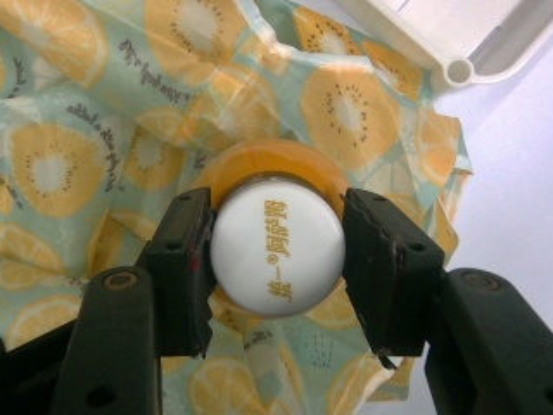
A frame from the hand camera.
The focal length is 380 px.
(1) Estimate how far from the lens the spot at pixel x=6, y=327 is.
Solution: 17.1cm
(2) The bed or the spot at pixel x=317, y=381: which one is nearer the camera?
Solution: I can't find the bed in this picture.
